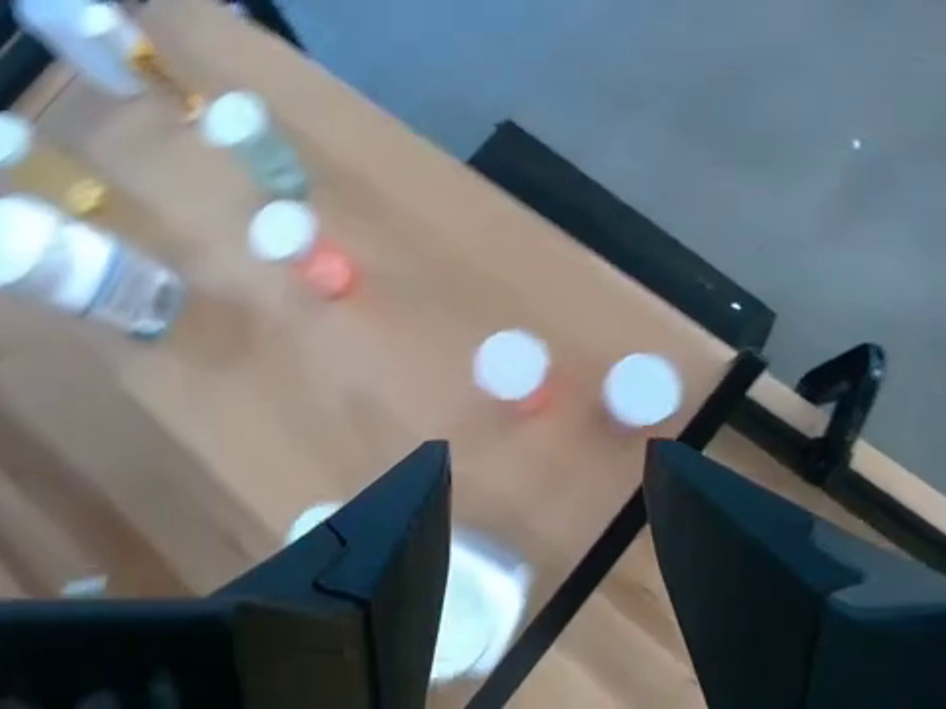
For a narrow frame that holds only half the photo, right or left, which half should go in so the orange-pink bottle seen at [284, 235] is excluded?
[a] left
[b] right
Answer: [b]
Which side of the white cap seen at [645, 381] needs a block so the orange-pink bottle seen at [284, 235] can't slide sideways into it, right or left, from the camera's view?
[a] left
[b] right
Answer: [a]
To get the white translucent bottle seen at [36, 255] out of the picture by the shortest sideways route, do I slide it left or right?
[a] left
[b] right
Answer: [a]
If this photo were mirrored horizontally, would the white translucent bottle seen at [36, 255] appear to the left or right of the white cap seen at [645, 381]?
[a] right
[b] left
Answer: [a]
